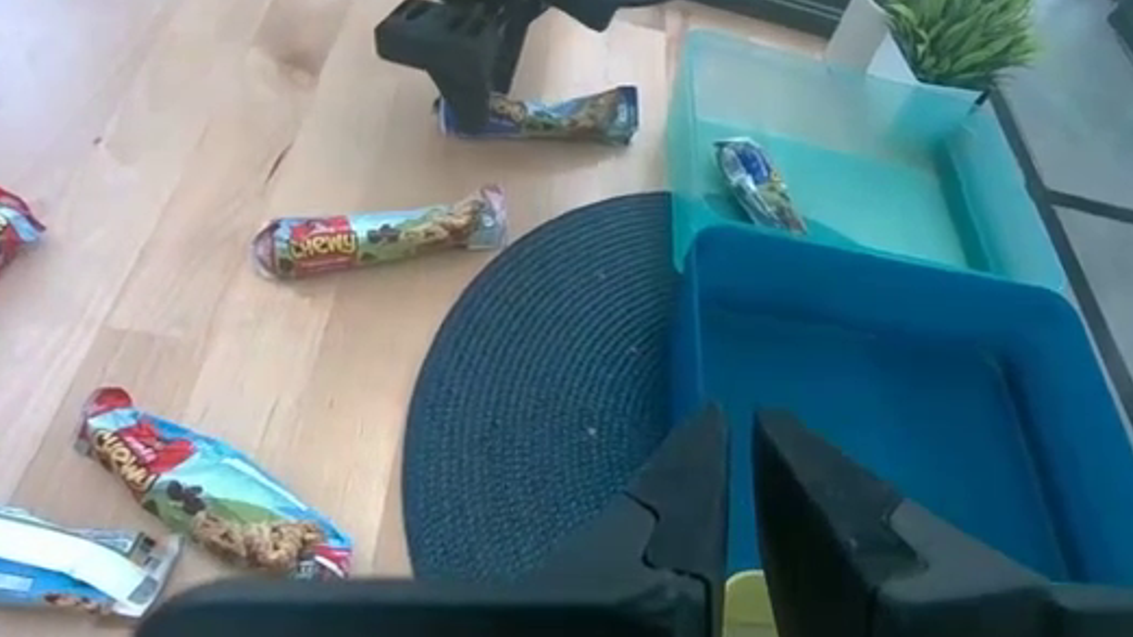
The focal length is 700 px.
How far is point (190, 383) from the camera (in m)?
0.330
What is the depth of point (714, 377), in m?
0.425
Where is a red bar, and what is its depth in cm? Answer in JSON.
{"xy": [386, 235], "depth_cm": 38.2}
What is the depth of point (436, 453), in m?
0.347
